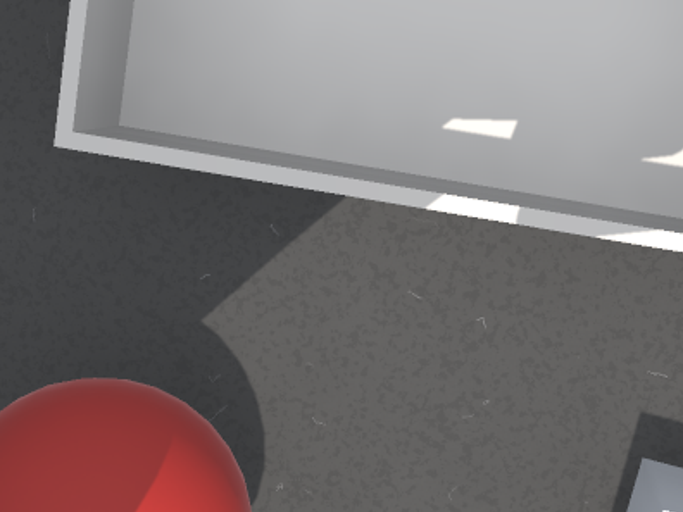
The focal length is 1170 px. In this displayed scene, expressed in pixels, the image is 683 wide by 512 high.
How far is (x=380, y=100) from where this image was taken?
25.9 cm

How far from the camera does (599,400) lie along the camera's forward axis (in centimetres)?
26.6

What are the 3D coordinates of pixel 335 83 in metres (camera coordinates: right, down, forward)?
(-0.001, -0.038, 0.260)

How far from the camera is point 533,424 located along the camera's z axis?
0.269 metres

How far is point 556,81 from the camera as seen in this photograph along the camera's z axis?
254 millimetres

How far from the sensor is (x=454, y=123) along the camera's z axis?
0.846 ft

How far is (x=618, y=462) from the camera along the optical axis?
0.880ft

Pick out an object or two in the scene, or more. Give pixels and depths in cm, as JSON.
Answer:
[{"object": "tray", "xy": [480, 21], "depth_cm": 25.4}]

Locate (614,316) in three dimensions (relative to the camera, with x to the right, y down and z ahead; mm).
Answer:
(61, 14, 263)

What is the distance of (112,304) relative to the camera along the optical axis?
0.277 meters

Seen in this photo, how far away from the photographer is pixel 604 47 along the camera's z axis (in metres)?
0.252
